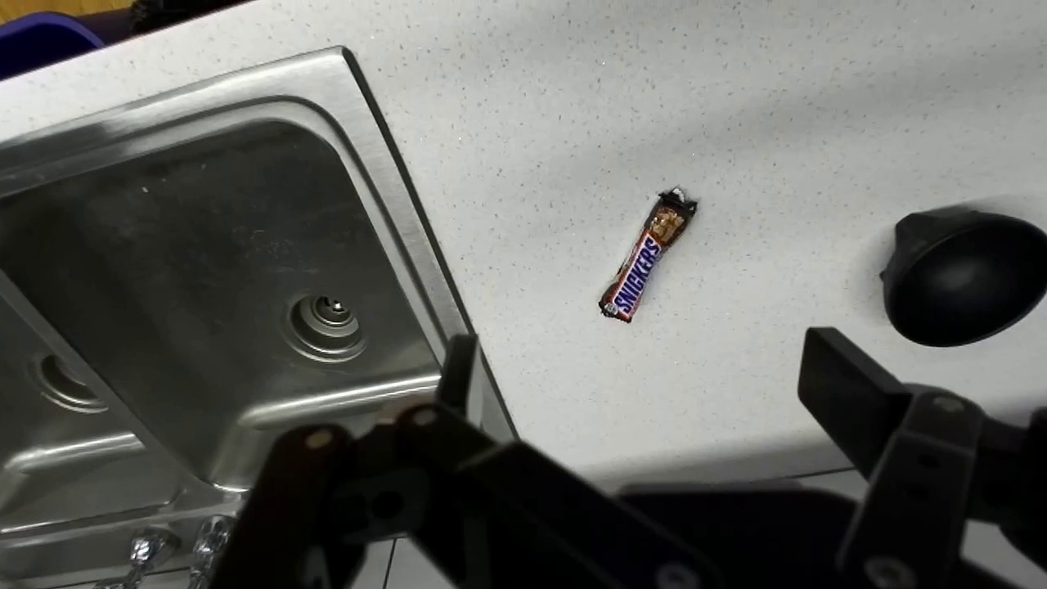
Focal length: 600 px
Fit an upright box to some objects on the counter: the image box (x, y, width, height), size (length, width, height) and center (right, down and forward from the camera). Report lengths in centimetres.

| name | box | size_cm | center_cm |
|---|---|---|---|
| snickers bar | [599, 187, 98, 135] | [12.2, 3.2, 2.8] | [10.4, -3.3, 51.6] |

